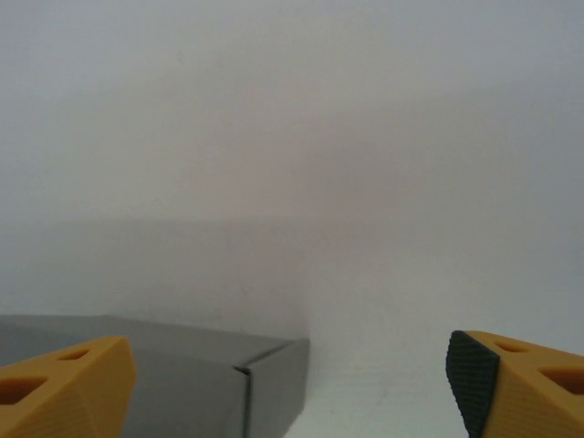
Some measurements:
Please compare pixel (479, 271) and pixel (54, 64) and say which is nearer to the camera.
pixel (479, 271)
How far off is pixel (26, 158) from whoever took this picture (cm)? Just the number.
30.0
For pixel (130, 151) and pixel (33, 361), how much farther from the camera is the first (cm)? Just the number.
20.0
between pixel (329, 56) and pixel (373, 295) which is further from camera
pixel (329, 56)
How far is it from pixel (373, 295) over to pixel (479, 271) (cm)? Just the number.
6.2
